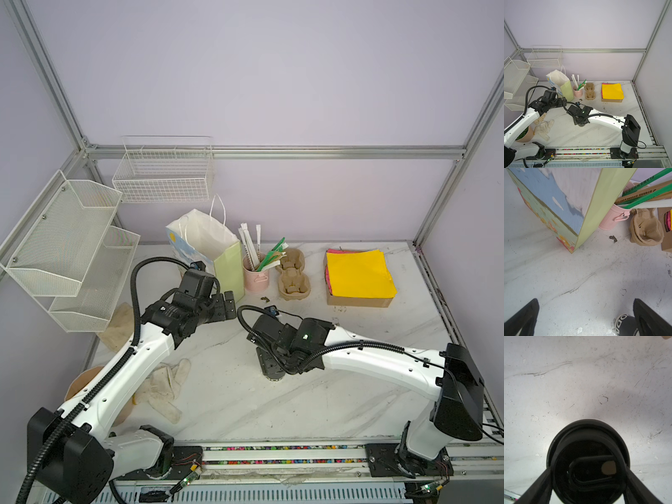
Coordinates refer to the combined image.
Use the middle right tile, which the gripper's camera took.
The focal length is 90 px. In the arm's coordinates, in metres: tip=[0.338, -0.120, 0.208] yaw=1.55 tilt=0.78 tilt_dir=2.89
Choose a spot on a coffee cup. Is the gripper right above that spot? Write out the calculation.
Coffee cup: at (624, 324)
Spot straight below the gripper: (571, 289)
Gap right in the image: about 0.135 m
Gap up in the image: about -0.080 m
Image right, in the arm's axes = (cos(yaw), sin(yaw)) = (cos(1.55), sin(1.55)) = (0.021, 1.000)
Image up, in the arm's axes = (-sin(yaw), cos(yaw)) = (-1.000, 0.021)
Move = gap right * image right + gap up * image up = 0.135 * (0.021, 1.000) + (-0.080) * (-1.000, 0.021) = (0.083, 0.133) m
New position = tip + move = (0.338, -0.120) + (0.083, 0.133) = (0.421, 0.013) m
Length of the move = sqrt(0.083^2 + 0.133^2) = 0.157 m
Lined up (within 0.02 m)? 0.157 >= 0.02, so no
